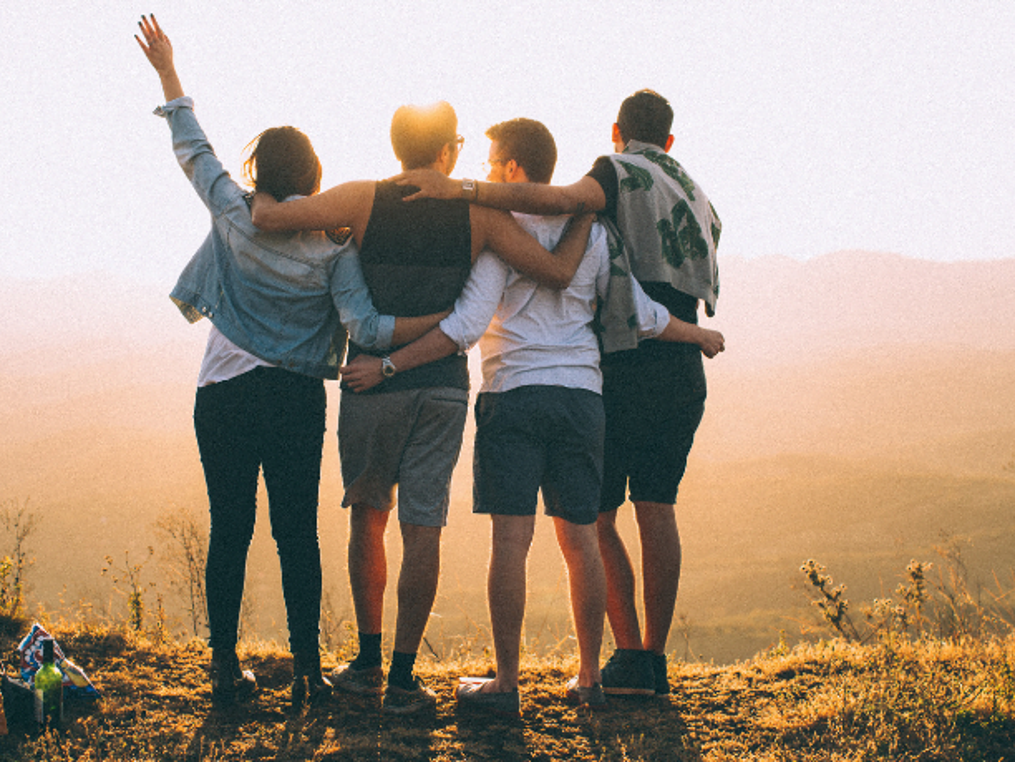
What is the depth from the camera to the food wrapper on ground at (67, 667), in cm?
316.6
